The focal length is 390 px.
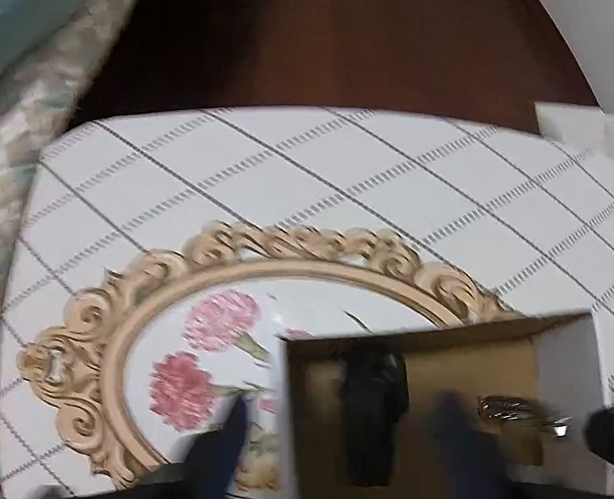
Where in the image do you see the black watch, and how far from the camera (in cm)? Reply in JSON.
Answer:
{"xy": [370, 411], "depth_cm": 17.9}

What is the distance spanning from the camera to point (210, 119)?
0.986ft

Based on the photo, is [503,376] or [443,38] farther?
[443,38]

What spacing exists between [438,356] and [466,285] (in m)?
0.055

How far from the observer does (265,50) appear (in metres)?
0.955

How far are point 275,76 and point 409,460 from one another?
0.921 meters

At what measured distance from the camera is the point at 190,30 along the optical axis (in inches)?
38.80

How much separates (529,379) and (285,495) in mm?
186

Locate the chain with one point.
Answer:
(517, 411)

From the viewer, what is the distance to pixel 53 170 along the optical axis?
0.286 metres

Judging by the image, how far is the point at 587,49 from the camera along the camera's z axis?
0.838 meters

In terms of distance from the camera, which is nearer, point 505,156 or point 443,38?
point 505,156

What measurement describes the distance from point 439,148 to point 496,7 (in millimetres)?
1281

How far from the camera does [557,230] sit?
275mm

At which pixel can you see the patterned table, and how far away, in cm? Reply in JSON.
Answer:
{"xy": [338, 168], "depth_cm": 28.6}

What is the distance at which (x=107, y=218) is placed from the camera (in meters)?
0.270

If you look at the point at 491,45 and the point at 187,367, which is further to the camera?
the point at 491,45

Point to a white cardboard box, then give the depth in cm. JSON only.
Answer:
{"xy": [571, 366], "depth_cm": 19.3}

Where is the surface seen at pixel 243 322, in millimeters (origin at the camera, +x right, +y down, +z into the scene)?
(-41, 46, 245)

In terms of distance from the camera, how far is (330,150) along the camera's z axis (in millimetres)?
291

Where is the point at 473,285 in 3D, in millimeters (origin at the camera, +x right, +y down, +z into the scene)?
(116, 23, 256)
